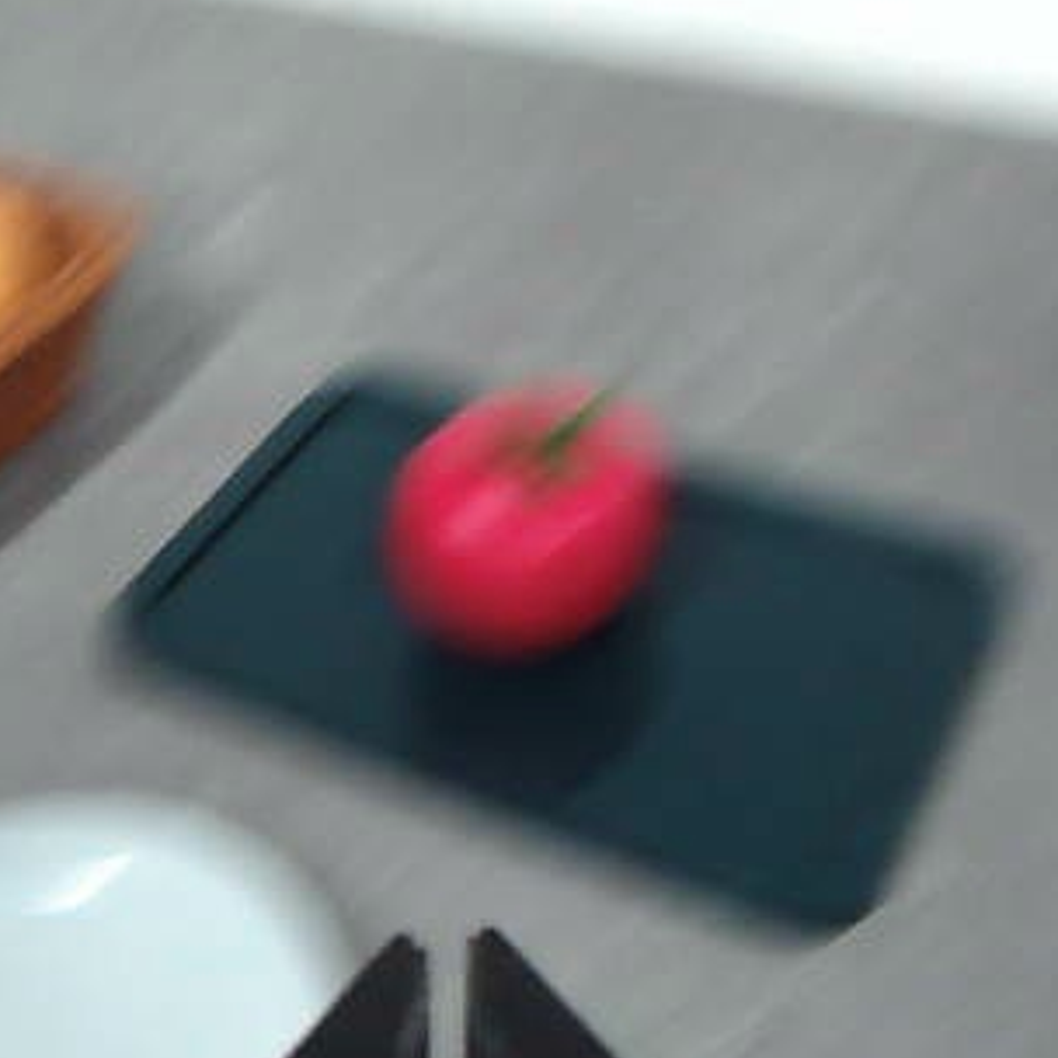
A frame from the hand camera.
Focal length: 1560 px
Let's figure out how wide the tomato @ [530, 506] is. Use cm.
8.5 cm.
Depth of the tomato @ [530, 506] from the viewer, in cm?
46.1 cm.
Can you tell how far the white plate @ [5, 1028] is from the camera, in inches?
16.7 in.
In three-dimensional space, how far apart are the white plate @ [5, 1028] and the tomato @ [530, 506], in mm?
207 mm.
